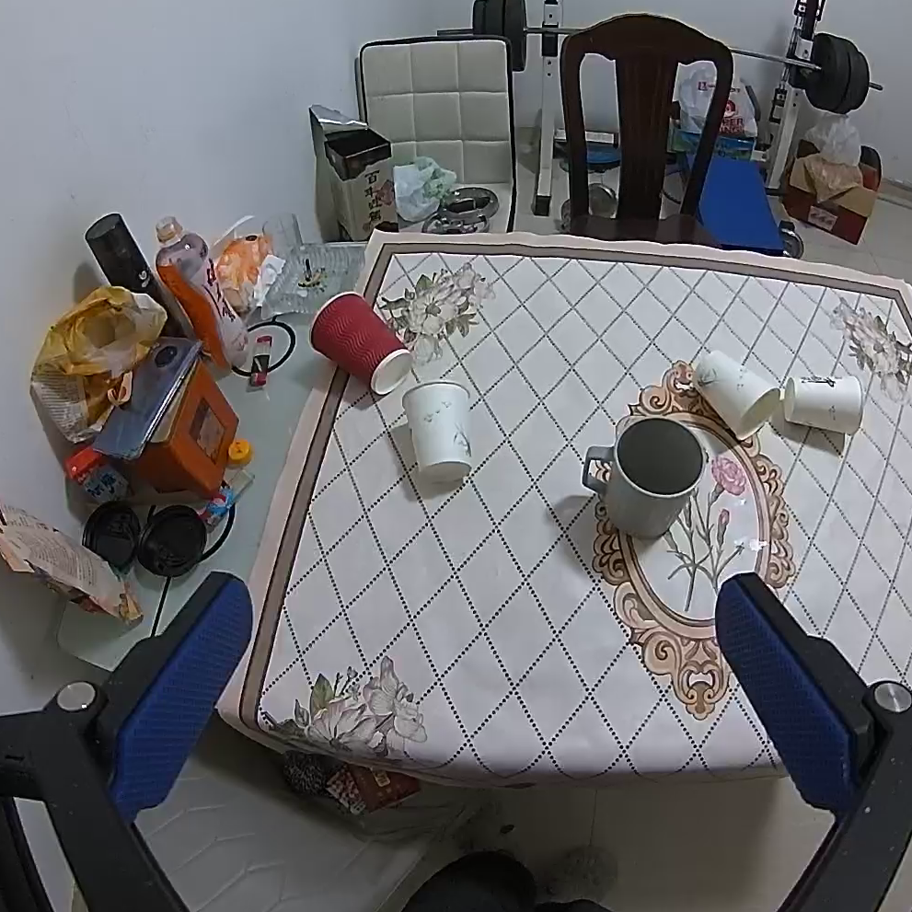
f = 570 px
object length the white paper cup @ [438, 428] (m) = 0.12
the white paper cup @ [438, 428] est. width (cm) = 6
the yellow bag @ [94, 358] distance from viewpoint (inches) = 20
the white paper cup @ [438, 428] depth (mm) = 561
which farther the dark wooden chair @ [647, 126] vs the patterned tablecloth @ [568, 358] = dark wooden chair
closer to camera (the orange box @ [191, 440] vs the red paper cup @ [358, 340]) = orange box
